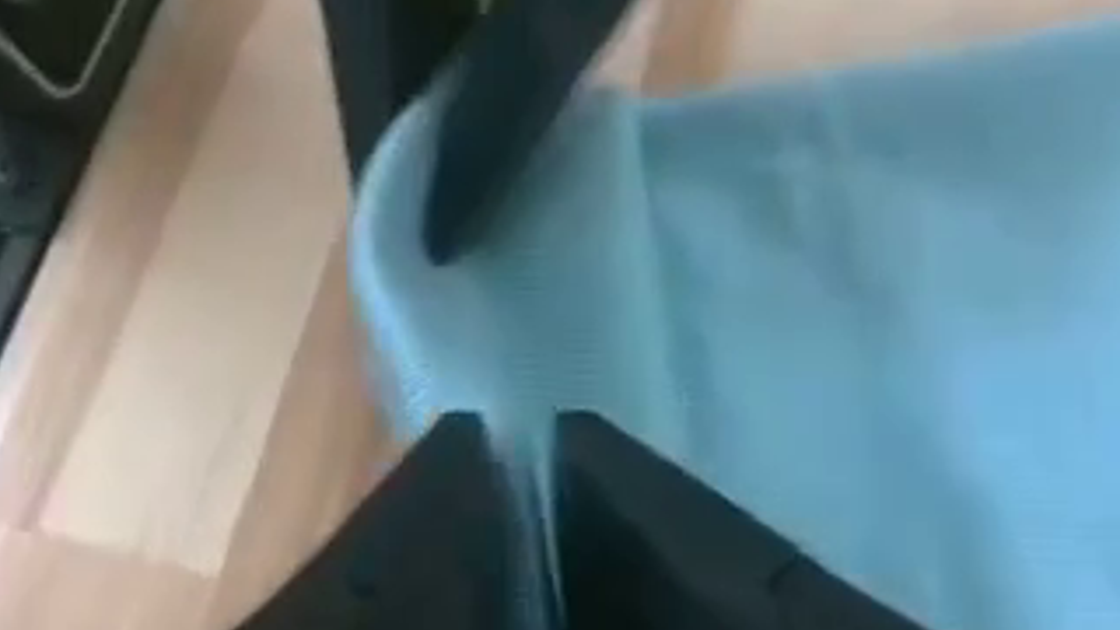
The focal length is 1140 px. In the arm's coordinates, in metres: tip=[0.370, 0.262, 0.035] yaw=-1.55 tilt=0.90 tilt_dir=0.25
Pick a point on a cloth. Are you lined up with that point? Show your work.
Cloth: at (1044, 302)
Spot straight below the gripper: (585, 570)
Gap right in the image: about 0.062 m
Gap up in the image: about 0.030 m
Image right, in the arm's axes = (cos(yaw), sin(yaw)) = (cos(-1.55), sin(-1.55)) = (0.021, -1.000)
Image up, in the arm's axes = (-sin(yaw), cos(yaw)) = (1.000, 0.021)
Move = gap right * image right + gap up * image up = 0.062 * (0.021, -1.000) + 0.030 * (1.000, 0.021) = (0.031, -0.061) m
New position = tip + move = (0.370, 0.262) + (0.031, -0.061) = (0.401, 0.201) m
Distance to move = sqrt(0.031^2 + (-0.061)^2) = 0.068 m
Lined up (within 0.02 m)? 0.068 >= 0.02, so no
